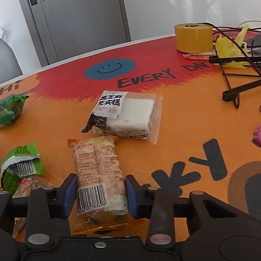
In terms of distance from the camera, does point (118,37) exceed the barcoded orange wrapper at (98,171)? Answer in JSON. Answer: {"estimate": true}
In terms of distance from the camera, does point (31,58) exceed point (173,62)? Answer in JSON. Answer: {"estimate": true}
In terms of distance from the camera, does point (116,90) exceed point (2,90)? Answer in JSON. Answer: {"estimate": false}
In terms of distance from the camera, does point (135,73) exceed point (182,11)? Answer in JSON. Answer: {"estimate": false}
